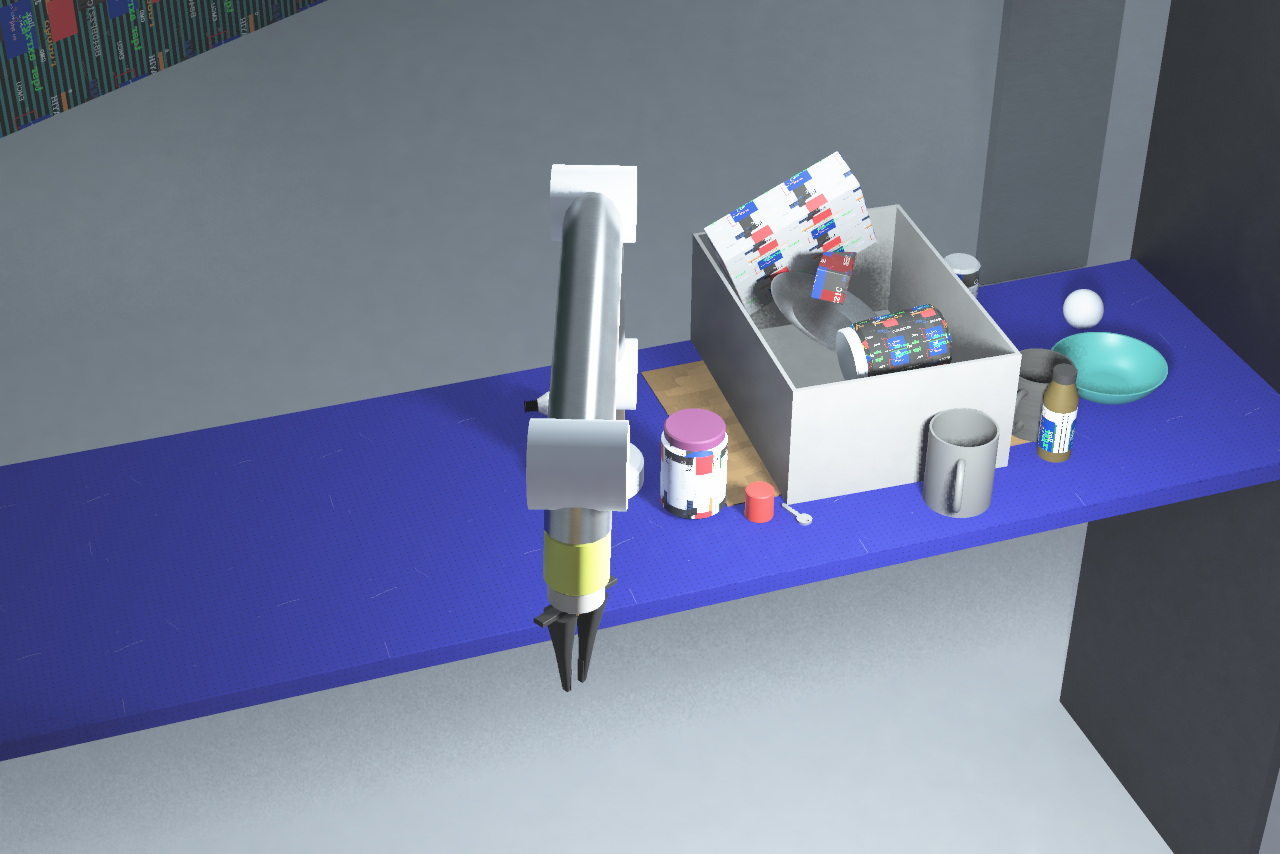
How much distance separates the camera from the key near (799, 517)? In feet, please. 8.5
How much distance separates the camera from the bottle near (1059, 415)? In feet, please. 8.7
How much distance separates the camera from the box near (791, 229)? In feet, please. 8.8
